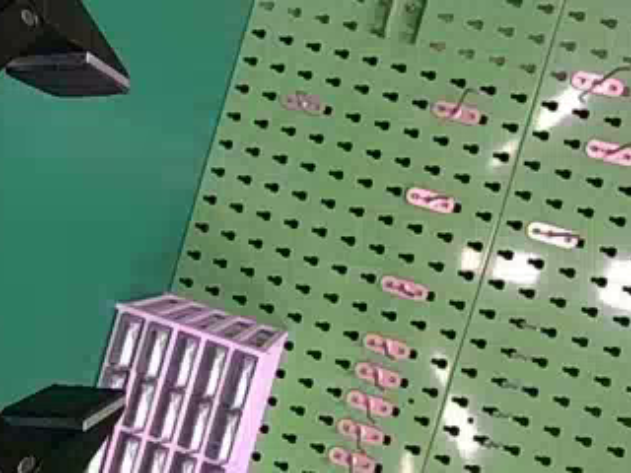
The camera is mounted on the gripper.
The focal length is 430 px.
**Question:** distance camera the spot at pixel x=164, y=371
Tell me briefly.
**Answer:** Around 572 millimeters.

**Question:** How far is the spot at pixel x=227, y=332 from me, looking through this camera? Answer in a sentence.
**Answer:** I'd estimate 639 millimeters.

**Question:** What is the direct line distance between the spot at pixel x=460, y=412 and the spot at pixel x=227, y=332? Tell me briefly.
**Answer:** Roughly 394 millimeters in a straight line.

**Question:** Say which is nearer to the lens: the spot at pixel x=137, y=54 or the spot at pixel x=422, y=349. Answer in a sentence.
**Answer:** Pretty sure it's the spot at pixel x=137, y=54.

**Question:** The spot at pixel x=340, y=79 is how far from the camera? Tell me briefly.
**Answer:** About 716 millimeters from the camera.

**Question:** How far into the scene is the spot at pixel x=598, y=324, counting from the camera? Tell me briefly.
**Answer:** Roughly 652 millimeters from the viewpoint.

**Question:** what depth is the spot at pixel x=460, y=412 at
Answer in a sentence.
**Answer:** The camera is 678 millimeters from the spot at pixel x=460, y=412.

